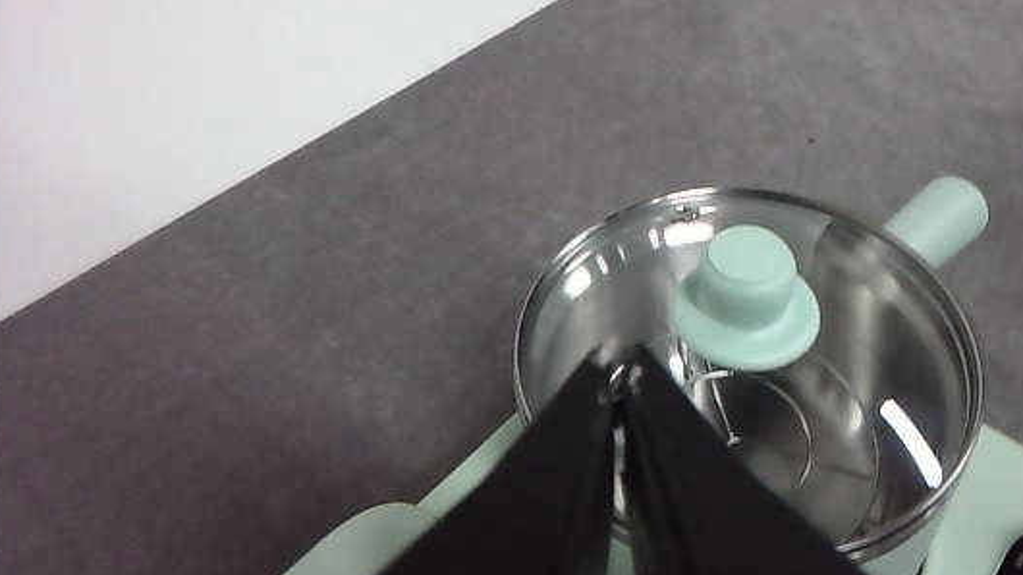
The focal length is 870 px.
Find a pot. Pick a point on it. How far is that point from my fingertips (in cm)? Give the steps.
Where the fingertips would meet: pixel (625, 375), depth: about 12.3 cm
Pot: pixel (859, 429), depth: about 32.9 cm
Forward = object depth - fingertip depth = 32.9 - 12.3 = 20.6 cm
Right of the fingertips: about 8.9 cm
Down from the fingertips: about 6.9 cm
Straight-line distance = sqrt(forward^2 + right^2 + down^2) = sqrt(20.6^2 + 8.9^2 + 6.9^2) = 23.5 cm
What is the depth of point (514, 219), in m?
0.570
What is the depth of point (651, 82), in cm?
69.0
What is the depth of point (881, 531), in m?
0.251
